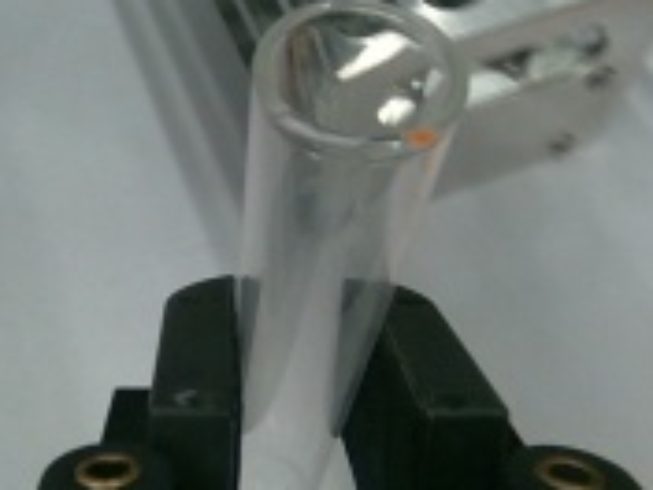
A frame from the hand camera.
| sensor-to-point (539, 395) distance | 236 millimetres |
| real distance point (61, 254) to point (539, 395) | 149 millimetres |
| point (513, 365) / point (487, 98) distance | 76 millimetres |
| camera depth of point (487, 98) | 231 millimetres |
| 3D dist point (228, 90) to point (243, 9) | 44 millimetres |
